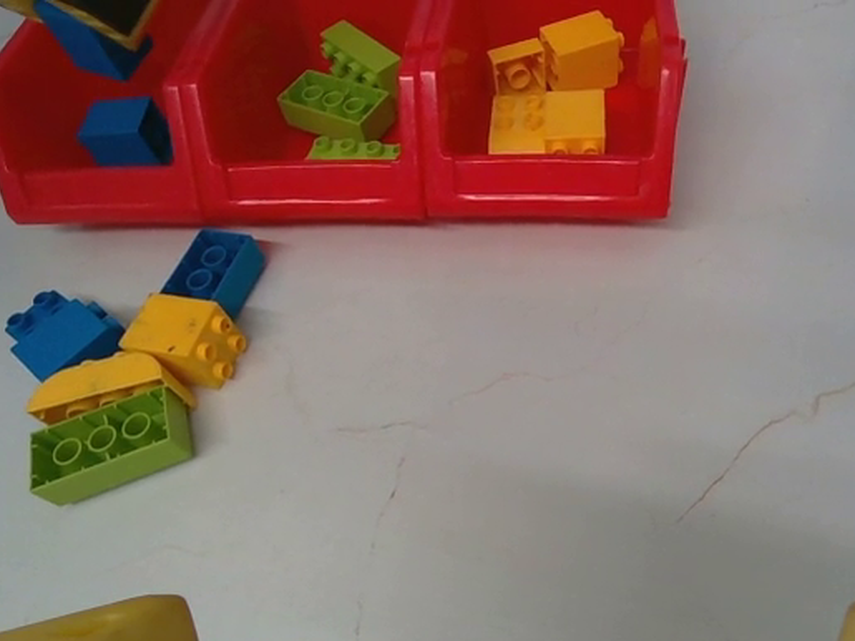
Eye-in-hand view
Query: In the camera image, which one lacks the other on its left side: the orange-yellow brick at [188, 332] or the blue brick at [58, 332]?
Result: the blue brick
Query: Pulling the orange-yellow brick at [188, 332] to centre it in the picture: is the trailing edge its left or right side?
Result: left
Query: Which side of the image centre is crowded by the blue brick at [58, 332], right or left?
Result: left
